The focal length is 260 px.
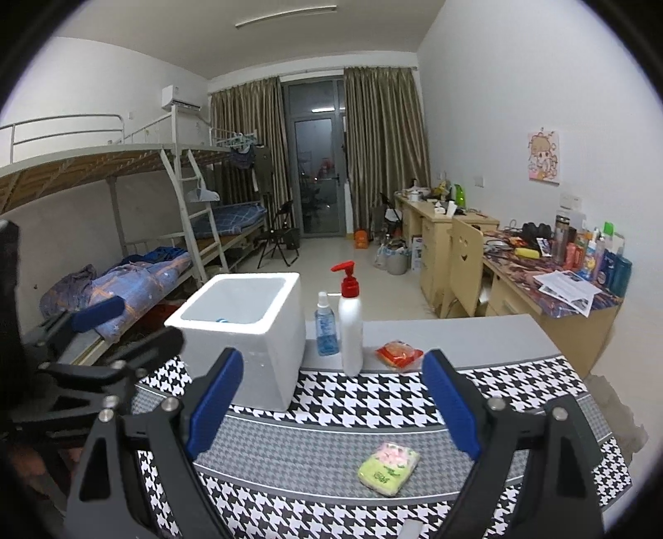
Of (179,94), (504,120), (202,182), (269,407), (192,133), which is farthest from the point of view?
(192,133)

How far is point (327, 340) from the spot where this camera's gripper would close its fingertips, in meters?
0.351

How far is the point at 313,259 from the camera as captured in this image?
320.3 centimetres

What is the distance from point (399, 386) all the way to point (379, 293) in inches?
76.12

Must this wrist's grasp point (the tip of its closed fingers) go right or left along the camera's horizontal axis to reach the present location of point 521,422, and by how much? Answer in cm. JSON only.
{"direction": "right", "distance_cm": 6.4}

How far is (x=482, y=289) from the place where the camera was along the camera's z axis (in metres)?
1.017

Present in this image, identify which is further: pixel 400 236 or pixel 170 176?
pixel 400 236

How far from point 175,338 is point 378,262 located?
275.0cm

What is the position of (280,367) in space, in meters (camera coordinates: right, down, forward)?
(-0.072, 0.119, 0.335)

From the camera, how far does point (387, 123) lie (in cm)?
314.6

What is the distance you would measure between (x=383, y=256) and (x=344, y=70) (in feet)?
9.623

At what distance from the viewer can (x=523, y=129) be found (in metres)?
1.050

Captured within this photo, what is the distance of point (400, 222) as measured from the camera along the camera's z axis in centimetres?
304.9

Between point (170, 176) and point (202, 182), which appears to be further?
point (202, 182)

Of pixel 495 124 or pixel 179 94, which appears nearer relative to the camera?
pixel 495 124

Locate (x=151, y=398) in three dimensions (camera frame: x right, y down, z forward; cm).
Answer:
(-35.0, 22.5, 36.2)

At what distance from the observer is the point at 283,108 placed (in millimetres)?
3195

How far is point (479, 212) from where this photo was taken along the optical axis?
1.941 meters

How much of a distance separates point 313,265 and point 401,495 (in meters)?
2.869

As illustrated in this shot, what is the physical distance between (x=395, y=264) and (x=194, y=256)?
1.934m

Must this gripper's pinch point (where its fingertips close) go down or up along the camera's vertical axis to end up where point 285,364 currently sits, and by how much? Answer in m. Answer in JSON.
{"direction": "down", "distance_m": 0.085}

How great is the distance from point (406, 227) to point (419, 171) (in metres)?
1.257

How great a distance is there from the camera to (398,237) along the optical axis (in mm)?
2955

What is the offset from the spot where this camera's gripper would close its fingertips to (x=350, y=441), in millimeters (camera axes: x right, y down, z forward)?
(25, 187, 177)

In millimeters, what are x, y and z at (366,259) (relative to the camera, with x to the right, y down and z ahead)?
(412, -273, 3076)

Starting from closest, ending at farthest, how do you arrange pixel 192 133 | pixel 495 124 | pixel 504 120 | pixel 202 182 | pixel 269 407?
pixel 269 407, pixel 504 120, pixel 495 124, pixel 202 182, pixel 192 133

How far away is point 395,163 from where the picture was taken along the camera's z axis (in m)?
3.393
